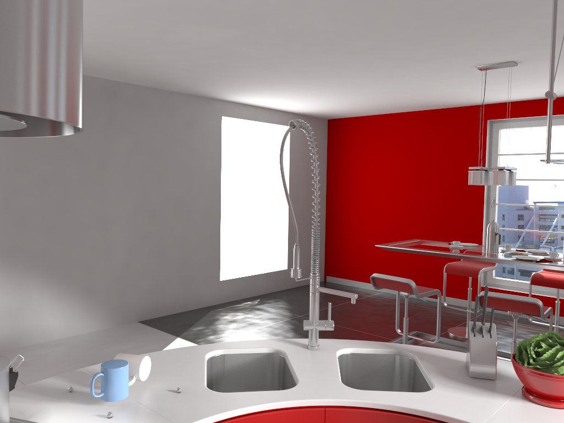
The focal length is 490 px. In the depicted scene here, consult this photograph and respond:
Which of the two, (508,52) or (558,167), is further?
(558,167)

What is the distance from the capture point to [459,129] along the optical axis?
635 cm

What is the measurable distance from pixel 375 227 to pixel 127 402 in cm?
606

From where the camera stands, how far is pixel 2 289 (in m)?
4.39

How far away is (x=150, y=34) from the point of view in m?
3.48

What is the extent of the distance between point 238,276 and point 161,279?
1286 mm

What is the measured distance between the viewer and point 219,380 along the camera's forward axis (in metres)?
1.97

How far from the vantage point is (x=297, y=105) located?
6467mm

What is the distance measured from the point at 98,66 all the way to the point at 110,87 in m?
0.57

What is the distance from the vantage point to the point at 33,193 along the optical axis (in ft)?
14.9

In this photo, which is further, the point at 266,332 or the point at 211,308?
the point at 211,308

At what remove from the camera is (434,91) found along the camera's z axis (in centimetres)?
537

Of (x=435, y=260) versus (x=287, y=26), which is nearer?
(x=287, y=26)

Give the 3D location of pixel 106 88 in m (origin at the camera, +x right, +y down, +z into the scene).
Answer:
(-1.81, -1.26, 5.01)

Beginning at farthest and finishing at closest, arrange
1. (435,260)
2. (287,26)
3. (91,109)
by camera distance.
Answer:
(435,260)
(91,109)
(287,26)

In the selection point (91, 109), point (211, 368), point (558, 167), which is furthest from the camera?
point (558, 167)

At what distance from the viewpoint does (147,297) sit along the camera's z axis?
550 centimetres

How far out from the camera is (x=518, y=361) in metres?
1.59

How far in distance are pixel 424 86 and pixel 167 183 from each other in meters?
3.02

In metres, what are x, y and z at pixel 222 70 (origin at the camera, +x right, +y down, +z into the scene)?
(-0.55, -1.31, 4.54)

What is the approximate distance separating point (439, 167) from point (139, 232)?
13.0ft

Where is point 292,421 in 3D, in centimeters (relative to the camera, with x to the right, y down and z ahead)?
(3, 65, 152)

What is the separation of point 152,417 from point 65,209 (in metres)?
3.85
